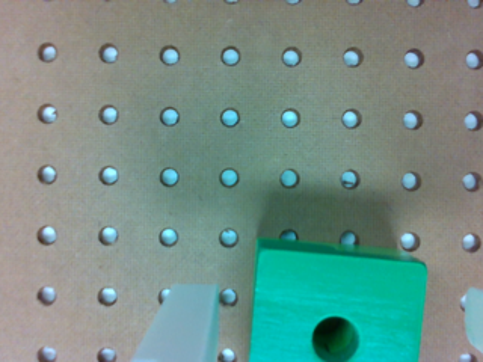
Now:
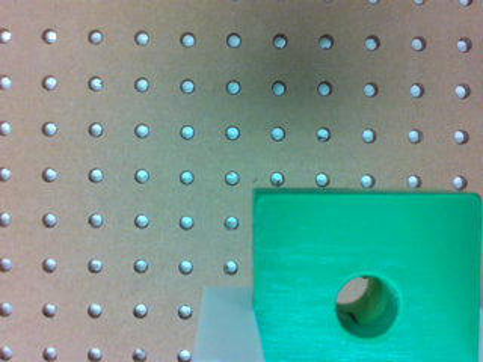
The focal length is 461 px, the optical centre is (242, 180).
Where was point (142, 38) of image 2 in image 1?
[109, 53]
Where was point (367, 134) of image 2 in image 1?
[408, 180]
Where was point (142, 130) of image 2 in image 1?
[109, 174]
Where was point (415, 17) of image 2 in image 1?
[470, 24]
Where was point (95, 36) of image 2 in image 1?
[48, 52]
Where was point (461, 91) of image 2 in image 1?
out of view
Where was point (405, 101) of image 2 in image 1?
[458, 136]
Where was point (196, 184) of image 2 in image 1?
[182, 246]
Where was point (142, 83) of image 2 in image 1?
[109, 113]
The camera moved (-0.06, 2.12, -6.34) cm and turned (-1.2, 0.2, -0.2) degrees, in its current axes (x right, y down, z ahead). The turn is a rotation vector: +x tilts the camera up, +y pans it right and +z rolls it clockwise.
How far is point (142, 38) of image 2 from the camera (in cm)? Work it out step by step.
Same point in image 1: (109, 53)
Lens distortion: small
Without the rotation = (109, 53) rotated by (1.2, -0.2, 0.2) degrees = (107, 42)
Parallax in x = 107 − 142 = -35 px
Pixels from centre = 107 − 242 = -135 px
Depth = (focal length × move right − pixels from centre × move ahead) / parallax = (461 × (-0.06) − (-135) × (-6.34)) / (-35) = (-27.66 − 855.9) / (-35) = -883.56 / (-35) = 25.2 cm
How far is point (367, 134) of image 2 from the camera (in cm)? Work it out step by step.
Same point in image 1: (408, 180)
Lens distortion: small
Without the rotation = (408, 180) rotated by (1.2, -0.2, 0.2) degrees = (406, 171)
Parallax in x = 406 − 367 = 39 px
Pixels from centre = 406 − 242 = 164 px
Depth = (focal length × move right − pixels from centre × move ahead) / parallax = (461 × (-0.06) − 164 × (-6.34)) / 39 = (-27.66 − (-1039.76)) / 39 = 1012.1 / 39 = 26.0 cm
